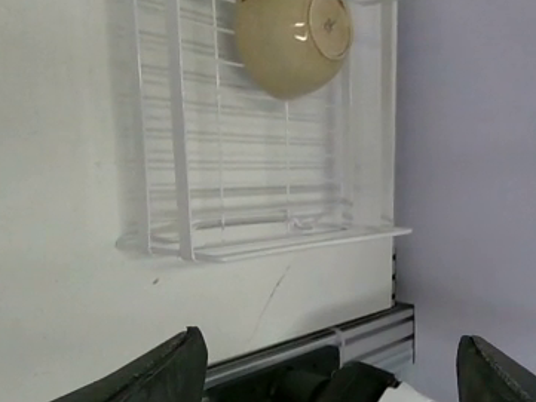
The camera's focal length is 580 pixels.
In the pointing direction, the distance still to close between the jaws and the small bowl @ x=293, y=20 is 39 cm.
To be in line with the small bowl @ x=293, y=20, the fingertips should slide 5 cm to the left.
